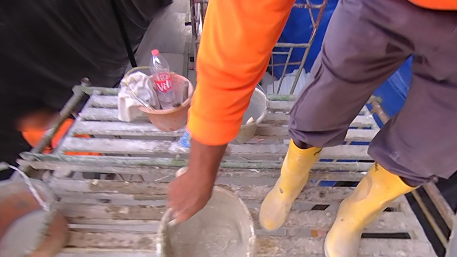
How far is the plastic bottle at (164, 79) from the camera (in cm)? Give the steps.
Opposite edges: (154, 49), (171, 108)
Physical span ≈ 30.4 cm
Span in the image = sqrt((171 - 154)^2 + (108 - 49)^2) = 61 px
Focal length ≈ 210 px
Depth = focal length * physical span / span in the image = 210 * 30.4 / 61 = 104.7 cm
